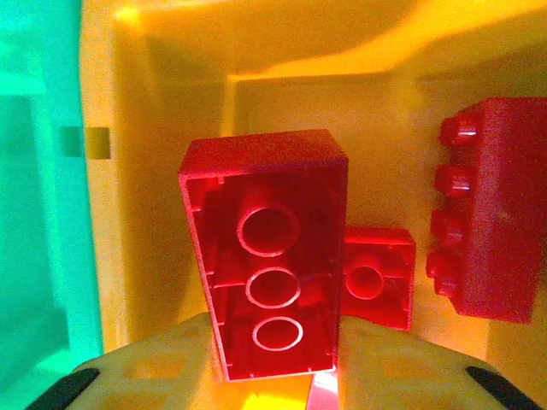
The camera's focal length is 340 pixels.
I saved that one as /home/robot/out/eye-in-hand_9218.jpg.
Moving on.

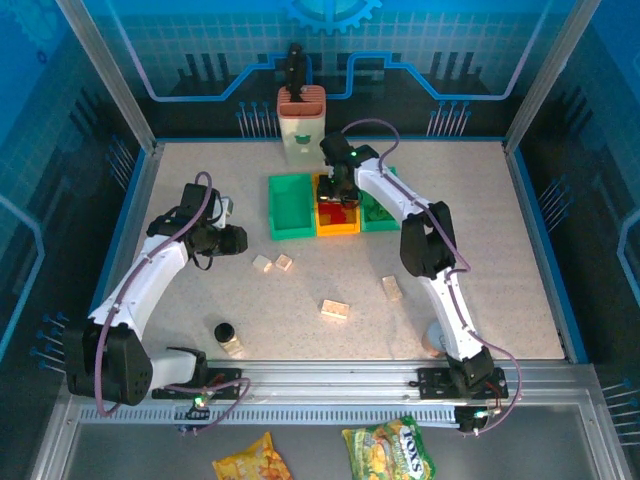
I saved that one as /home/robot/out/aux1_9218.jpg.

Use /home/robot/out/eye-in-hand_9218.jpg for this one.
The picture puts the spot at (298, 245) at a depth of 8 centimetres.
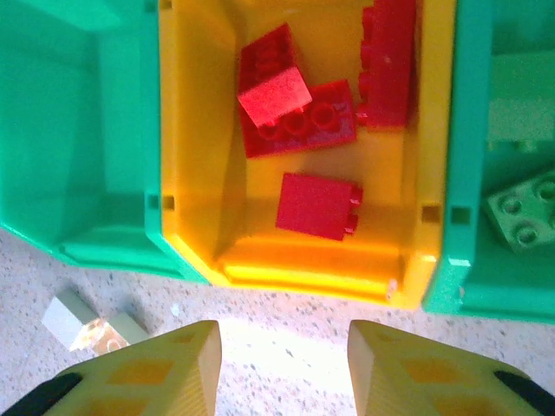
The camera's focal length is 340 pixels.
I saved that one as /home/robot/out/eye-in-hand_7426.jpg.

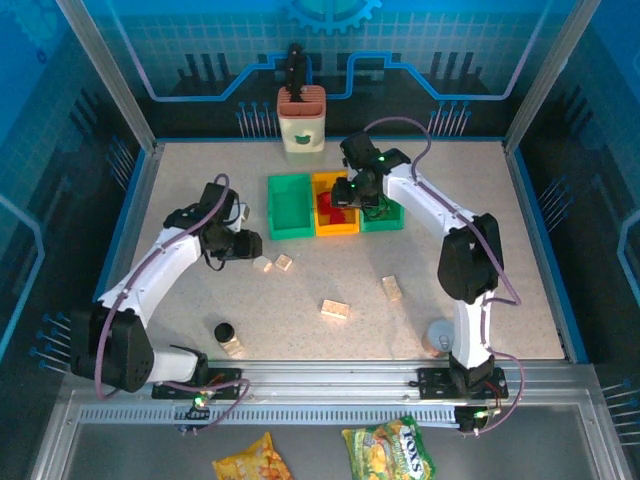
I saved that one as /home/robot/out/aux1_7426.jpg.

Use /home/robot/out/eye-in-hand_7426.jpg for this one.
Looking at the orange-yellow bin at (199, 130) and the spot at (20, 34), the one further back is the spot at (20, 34).
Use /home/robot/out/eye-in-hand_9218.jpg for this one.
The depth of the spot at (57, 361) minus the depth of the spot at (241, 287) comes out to 10 centimetres.
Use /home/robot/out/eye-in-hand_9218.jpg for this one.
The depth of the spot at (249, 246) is 7 centimetres.
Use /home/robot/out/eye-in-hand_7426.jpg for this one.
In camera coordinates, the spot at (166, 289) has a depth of 26 centimetres.
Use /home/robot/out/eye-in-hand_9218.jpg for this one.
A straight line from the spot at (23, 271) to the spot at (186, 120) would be 14 centimetres long.
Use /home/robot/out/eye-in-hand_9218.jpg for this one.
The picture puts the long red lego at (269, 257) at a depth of 7 centimetres.
